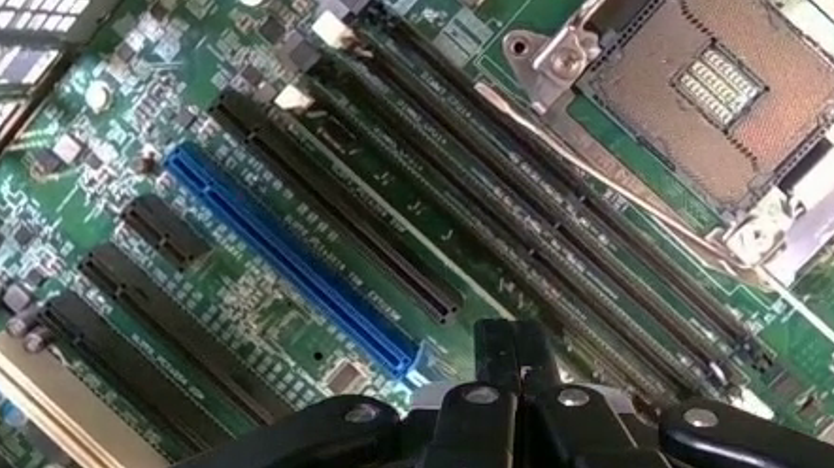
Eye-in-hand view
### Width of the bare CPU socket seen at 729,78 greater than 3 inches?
no

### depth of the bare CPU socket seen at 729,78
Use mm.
Somewhere near 201 millimetres.

